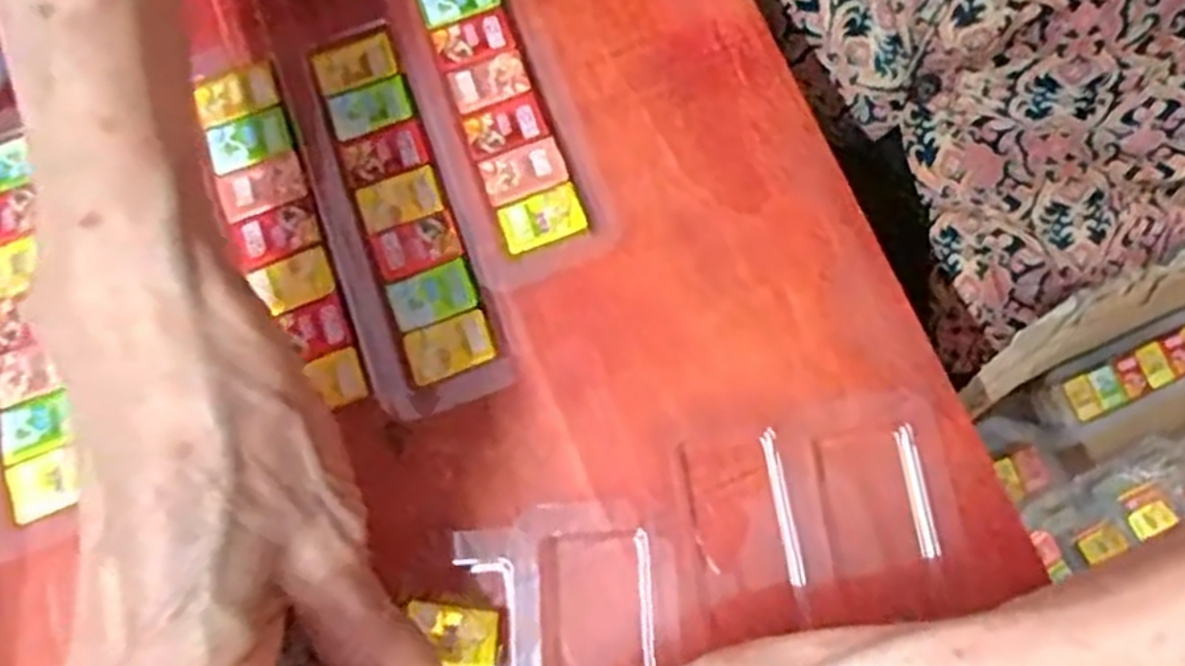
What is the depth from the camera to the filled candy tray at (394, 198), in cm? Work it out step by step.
Edges: (333, 38), (450, 408)
True size across the view ≈ 12.2 cm
Size in the image = sqrt((450 - 333)^2 + (408 - 38)^2) = 388 px
Focal length ≈ 900 px
Distance = focal length * true size / size in the image = 900 * 12.2 / 388 = 28.3 cm
